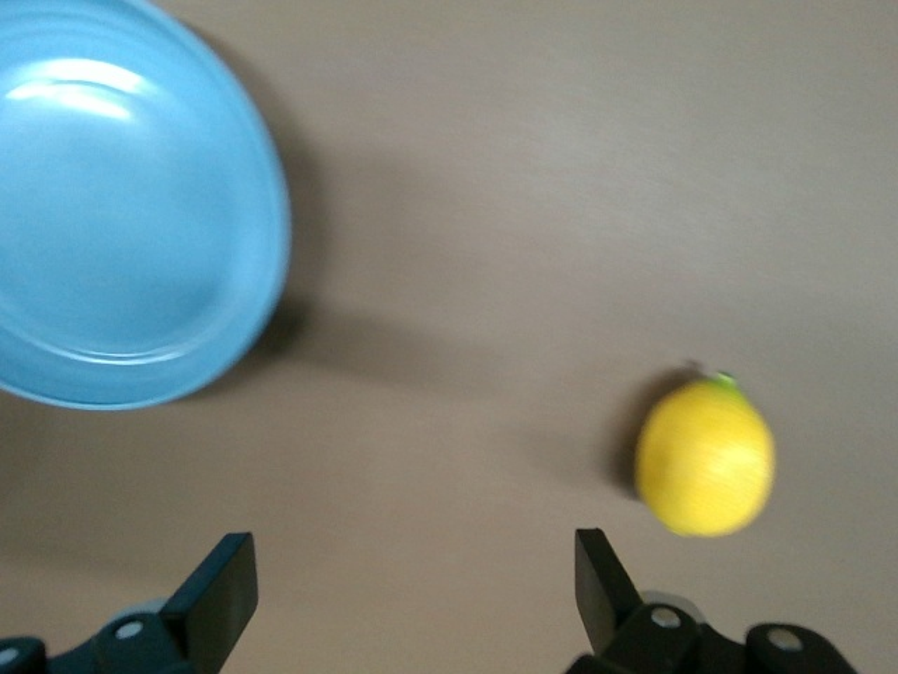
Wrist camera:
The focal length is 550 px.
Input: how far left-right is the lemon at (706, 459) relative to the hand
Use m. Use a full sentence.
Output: The side offset from the fingertips to the lemon at (706, 459) works out to 0.138 m to the right.
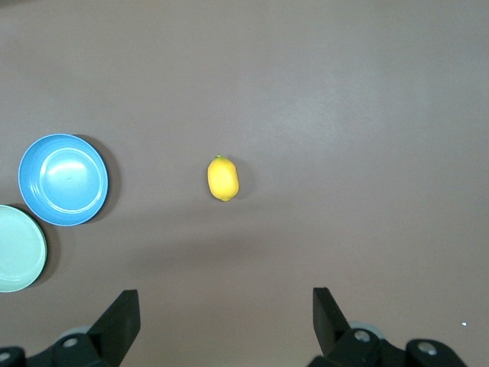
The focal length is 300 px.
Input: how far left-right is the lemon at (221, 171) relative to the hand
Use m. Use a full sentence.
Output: The side offset from the fingertips to the lemon at (221, 171) works out to 0.032 m to the left.
